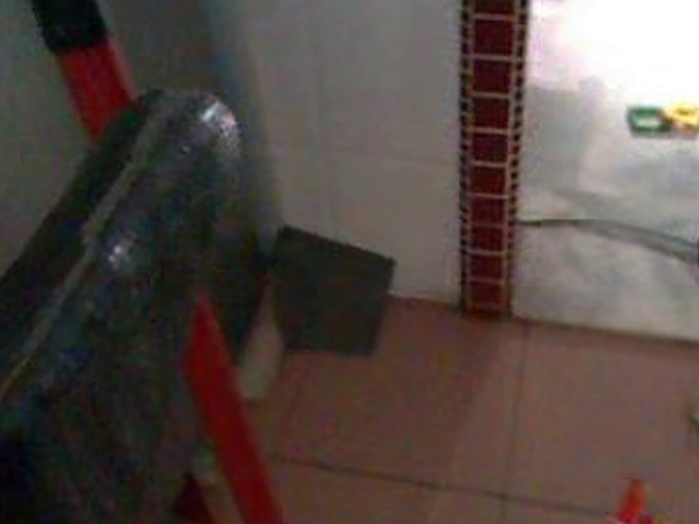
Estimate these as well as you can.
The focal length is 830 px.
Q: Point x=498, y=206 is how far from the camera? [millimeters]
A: approx. 1040mm
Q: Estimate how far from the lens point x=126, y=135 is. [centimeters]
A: approx. 8.9cm
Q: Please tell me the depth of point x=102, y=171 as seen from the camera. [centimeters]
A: approx. 8.3cm
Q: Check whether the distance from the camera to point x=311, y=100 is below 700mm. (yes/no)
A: no
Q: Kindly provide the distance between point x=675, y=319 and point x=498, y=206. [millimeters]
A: approx. 324mm
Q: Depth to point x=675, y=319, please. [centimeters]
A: approx. 113.8cm
